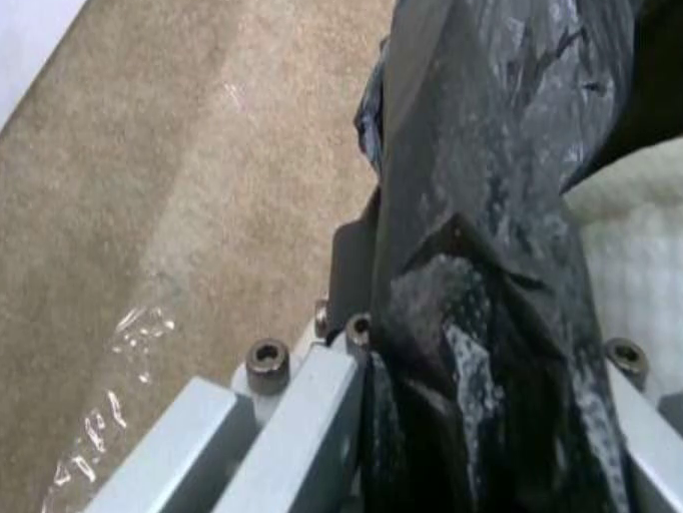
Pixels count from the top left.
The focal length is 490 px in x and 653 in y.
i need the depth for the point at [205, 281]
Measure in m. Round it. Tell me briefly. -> The point at [205, 281] sits 0.46 m from the camera.
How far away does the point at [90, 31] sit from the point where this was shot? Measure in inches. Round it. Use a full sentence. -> Seen from the camera, the point at [90, 31] lies at a depth of 20 in.
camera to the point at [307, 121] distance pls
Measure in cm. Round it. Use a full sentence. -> The point at [307, 121] appears at a camera distance of 56 cm.
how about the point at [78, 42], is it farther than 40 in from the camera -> No
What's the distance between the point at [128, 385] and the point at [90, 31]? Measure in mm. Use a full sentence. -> Measured in 3D, the distance from the point at [128, 385] to the point at [90, 31] is 287 mm.
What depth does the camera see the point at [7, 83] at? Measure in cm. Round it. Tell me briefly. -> The point at [7, 83] sits 41 cm from the camera.
